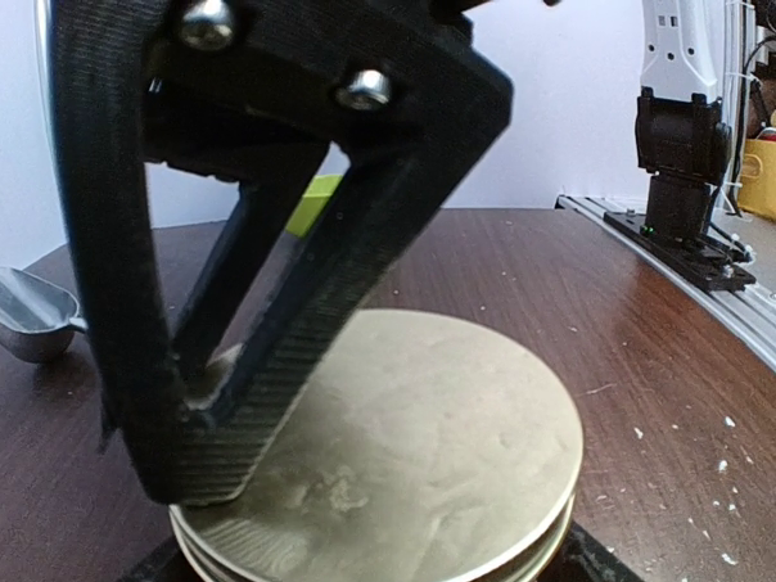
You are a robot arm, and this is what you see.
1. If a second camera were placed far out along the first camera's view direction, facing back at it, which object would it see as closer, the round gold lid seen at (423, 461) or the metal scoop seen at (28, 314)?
the metal scoop
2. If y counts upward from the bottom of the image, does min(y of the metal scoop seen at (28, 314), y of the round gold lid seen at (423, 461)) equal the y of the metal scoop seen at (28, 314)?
no
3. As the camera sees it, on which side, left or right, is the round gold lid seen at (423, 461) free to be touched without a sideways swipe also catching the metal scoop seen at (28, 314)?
right
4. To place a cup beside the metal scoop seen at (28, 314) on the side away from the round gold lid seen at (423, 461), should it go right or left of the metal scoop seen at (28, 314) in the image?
left
